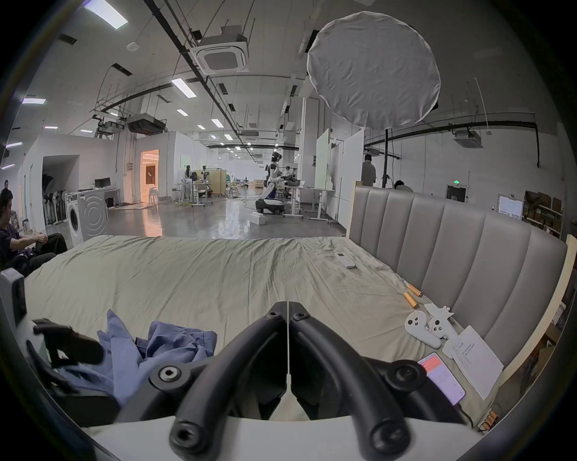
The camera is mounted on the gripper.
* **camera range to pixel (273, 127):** 6965 mm
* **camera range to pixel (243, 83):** 4774 mm
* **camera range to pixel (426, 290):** 460 mm
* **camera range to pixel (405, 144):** 6412 mm
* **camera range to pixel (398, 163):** 7084 mm
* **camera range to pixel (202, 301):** 436 mm
